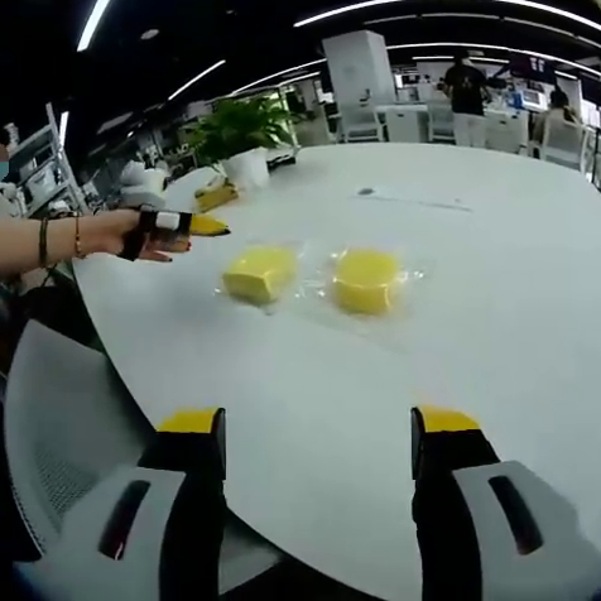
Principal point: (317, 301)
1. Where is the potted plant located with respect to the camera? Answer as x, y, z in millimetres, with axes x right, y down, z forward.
(-258, -458, 668)
